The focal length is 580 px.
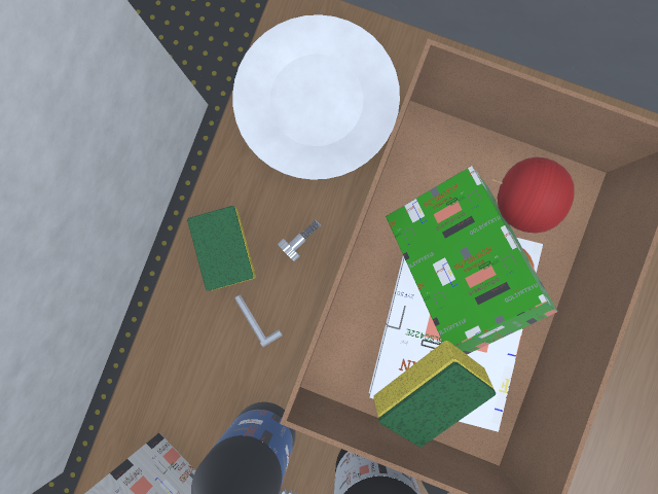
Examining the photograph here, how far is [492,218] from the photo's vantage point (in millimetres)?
541

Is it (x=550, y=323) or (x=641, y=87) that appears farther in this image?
(x=641, y=87)

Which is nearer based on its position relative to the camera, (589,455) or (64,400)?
(589,455)

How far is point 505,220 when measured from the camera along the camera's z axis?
0.57m

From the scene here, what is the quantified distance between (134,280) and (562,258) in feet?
4.06

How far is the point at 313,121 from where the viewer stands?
0.70m

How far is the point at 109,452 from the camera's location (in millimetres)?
692

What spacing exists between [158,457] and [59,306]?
70.9 centimetres

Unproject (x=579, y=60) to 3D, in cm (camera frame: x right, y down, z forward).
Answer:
(40.5, -30.2, 93.3)

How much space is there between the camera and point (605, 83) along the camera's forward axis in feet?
3.20

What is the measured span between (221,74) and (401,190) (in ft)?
3.74

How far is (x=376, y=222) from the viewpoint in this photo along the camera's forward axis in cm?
69.7

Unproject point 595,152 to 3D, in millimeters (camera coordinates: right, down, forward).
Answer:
(298, -105, 644)

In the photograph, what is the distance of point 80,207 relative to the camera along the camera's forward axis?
45.73 inches

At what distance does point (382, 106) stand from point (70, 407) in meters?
1.24

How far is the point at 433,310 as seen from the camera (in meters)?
0.55
